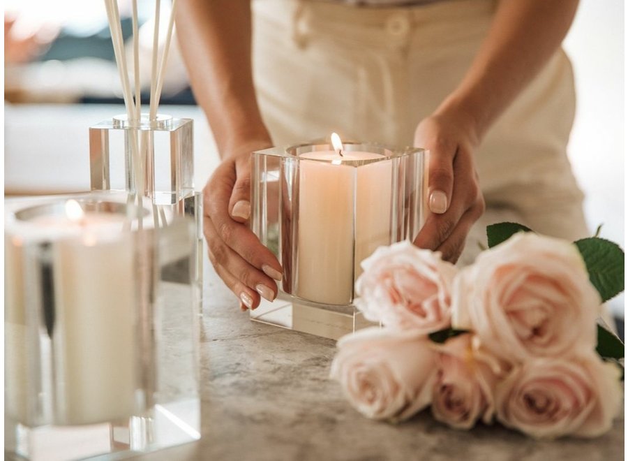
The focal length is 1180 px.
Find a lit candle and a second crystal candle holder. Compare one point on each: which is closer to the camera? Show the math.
Lit candle: pixel (79, 315), depth ≈ 59.3 cm
Second crystal candle holder: pixel (331, 225), depth ≈ 74.5 cm
Comparison: 59.3 < 74.5
Closer to the camera: lit candle
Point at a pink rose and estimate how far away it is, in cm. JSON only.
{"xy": [528, 299], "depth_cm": 60.0}
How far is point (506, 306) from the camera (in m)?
0.60
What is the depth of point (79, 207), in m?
0.61
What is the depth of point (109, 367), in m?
0.60
